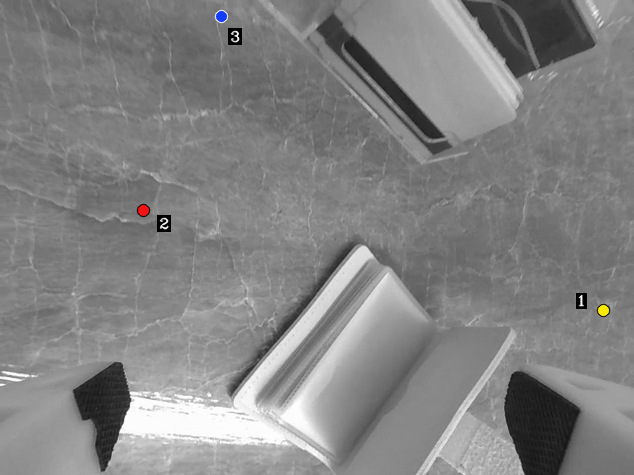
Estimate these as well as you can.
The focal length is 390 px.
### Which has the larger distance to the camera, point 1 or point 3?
point 1

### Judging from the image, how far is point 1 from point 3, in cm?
about 37.5 centimeters

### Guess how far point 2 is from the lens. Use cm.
about 16.4 centimeters

